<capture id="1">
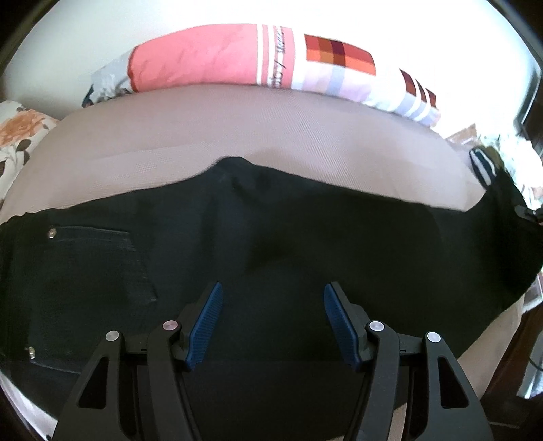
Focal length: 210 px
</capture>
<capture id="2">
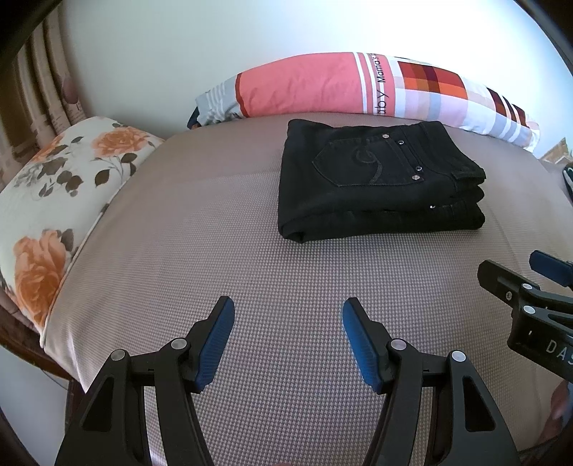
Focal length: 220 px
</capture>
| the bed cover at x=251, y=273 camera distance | 0.213 m |
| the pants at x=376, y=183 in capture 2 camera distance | 0.228 m |
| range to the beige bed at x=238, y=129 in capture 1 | 0.264 m |
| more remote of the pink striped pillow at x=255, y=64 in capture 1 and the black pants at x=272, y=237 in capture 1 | The pink striped pillow |
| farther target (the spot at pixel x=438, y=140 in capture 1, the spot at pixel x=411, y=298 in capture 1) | The spot at pixel x=438, y=140 in capture 1 |
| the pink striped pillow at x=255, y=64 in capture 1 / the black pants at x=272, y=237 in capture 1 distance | 0.377 m |
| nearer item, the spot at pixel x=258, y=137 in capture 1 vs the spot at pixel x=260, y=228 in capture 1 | The spot at pixel x=260, y=228 in capture 1 |
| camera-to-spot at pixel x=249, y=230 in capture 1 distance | 0.169 m |
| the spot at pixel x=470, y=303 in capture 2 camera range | 0.153 m |
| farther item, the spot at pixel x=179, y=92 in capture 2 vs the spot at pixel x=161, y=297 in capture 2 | The spot at pixel x=179, y=92 in capture 2 |
